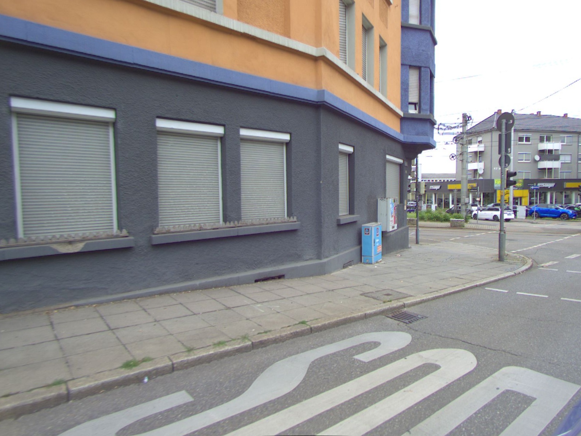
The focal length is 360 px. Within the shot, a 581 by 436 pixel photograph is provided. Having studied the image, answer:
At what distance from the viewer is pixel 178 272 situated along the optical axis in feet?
19.8

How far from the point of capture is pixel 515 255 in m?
12.3

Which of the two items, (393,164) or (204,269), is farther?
(393,164)

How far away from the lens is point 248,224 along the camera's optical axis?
22.2ft

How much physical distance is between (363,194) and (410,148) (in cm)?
528

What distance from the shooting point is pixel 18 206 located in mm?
4828

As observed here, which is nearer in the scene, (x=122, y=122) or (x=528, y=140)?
(x=122, y=122)

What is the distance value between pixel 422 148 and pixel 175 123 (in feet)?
38.8

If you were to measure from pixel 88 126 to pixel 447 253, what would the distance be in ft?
37.4

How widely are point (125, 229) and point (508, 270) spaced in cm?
906

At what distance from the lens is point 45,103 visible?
193 inches

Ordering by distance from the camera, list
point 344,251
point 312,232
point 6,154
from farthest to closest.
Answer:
1. point 344,251
2. point 312,232
3. point 6,154

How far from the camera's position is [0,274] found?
463 cm

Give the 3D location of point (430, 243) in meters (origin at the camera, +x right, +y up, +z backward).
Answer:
(6.94, -1.23, -17.51)

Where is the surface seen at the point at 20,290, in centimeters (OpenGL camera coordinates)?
(-341, -88, -474)

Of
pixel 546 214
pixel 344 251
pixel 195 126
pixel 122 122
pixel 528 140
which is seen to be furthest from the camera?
pixel 528 140

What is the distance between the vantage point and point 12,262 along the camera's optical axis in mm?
4701

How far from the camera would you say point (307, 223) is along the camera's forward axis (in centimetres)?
768

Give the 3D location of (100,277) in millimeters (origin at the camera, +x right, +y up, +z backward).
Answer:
(-2731, -821, -5327)

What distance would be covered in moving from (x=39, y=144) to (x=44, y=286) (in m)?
1.82

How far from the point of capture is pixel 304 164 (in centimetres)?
756

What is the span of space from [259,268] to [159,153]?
269cm

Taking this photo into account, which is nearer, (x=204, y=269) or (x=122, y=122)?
(x=122, y=122)
